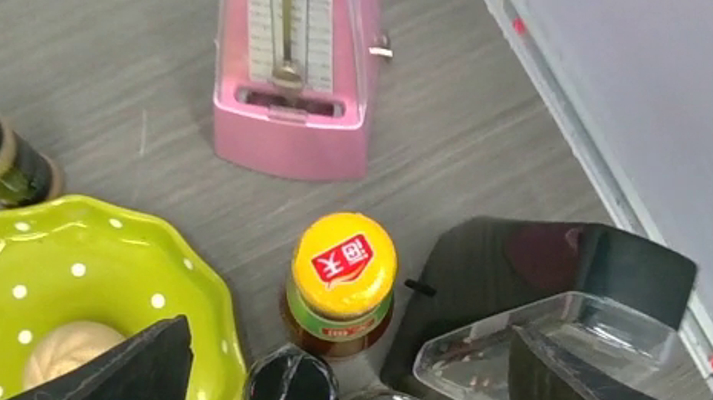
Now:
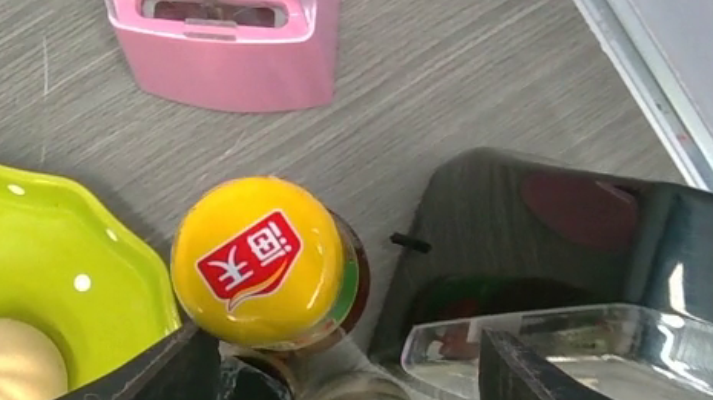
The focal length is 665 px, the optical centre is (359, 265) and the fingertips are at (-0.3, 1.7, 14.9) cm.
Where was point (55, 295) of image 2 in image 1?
[135, 308]
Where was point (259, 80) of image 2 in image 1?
[314, 155]
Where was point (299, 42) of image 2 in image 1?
[352, 129]
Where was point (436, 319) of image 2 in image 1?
[443, 333]
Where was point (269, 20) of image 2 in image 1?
[330, 112]
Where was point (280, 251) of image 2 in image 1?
[360, 257]
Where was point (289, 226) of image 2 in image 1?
[367, 242]
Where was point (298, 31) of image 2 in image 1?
[351, 121]
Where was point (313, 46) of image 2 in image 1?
[359, 133]
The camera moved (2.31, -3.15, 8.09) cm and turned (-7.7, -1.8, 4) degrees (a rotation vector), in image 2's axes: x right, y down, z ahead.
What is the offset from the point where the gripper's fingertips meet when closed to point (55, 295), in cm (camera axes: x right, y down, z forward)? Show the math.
Match in image 1: (135, 308)
Lens distortion: small
Without the rotation = (135, 308) rotated by (7.7, 1.8, -4) degrees = (159, 233)
Shift in x = 159 − 55 = 104 px
Pixels from centre = 159 − 359 = -200 px
Depth = (focal length × move right − pixels from centre × move ahead) / shift = (665 × 2.31 − (-200) × 8.09) / 104 = (1536.15 − (-1618)) / 104 = 3154.15 / 104 = 30.3 cm
Right of the camera = (x − centre x) × depth / focal length = (55 − 359) × 30.3 / 665 = -13.9 cm
Down from the camera = (y − centre y) × depth / focal length = (295 − 265) × 30.3 / 665 = 1.4 cm
Offset = (right, down, depth) − fingertips = (-13.9, 1.4, 30.3) − (-0.3, 1.7, 14.9) = (-13.6, -0.3, 15.4) cm
Would closing now pinch that exact spot? no
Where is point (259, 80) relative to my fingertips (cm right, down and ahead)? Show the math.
Match in image 1: (314, 155)
Lens distortion: small
Without the rotation = (314, 155) rotated by (7.7, 1.8, -4) degrees = (323, 64)
Shift in x = 323 − 259 = 64 px
Pixels from centre = 323 − 359 = -36 px
Depth = (focal length × move right − pixels from centre × move ahead) / shift = (665 × 2.31 − (-36) × 8.09) / 64 = (1536.15 − (-291.24)) / 64 = 1827.39 / 64 = 28.6 cm
Right of the camera = (x − centre x) × depth / focal length = (259 − 359) × 28.6 / 665 = -4.3 cm
Down from the camera = (y − centre y) × depth / focal length = (80 − 265) × 28.6 / 665 = -8.0 cm
Offset = (right, down, depth) − fingertips = (-4.3, -8.0, 28.6) − (-0.3, 1.7, 14.9) = (-4.0, -9.7, 13.7) cm
Would closing now pinch that exact spot? no
